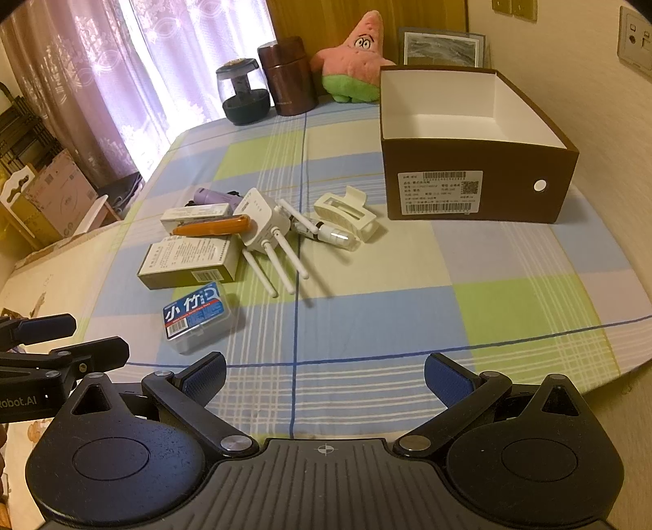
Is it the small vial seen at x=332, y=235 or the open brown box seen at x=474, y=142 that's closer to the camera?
the open brown box

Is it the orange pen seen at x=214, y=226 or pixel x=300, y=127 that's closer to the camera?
the orange pen seen at x=214, y=226

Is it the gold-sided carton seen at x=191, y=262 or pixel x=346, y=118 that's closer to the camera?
the gold-sided carton seen at x=191, y=262

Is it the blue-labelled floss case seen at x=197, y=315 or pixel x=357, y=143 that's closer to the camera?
the blue-labelled floss case seen at x=197, y=315

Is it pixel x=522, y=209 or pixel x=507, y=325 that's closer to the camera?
pixel x=507, y=325

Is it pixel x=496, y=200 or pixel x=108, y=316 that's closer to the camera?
pixel x=496, y=200

